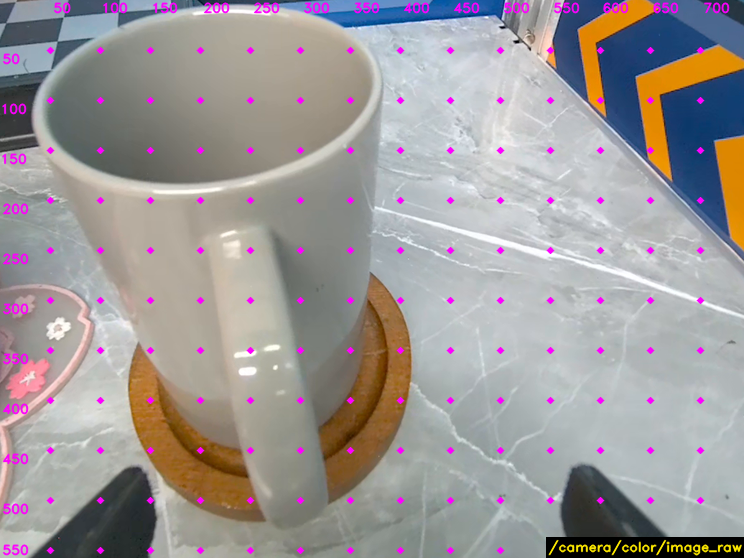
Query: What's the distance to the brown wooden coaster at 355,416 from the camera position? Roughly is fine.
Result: 18cm from the camera.
